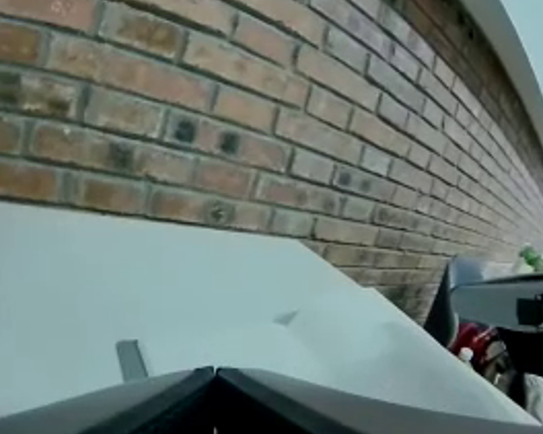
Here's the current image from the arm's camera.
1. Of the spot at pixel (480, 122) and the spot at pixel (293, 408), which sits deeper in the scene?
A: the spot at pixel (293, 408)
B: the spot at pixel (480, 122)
B
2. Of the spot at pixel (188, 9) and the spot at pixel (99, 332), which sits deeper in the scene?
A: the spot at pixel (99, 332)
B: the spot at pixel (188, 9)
B
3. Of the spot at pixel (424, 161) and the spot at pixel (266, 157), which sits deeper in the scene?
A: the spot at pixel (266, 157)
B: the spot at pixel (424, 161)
B
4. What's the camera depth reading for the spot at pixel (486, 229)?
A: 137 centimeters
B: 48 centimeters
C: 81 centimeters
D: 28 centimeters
A
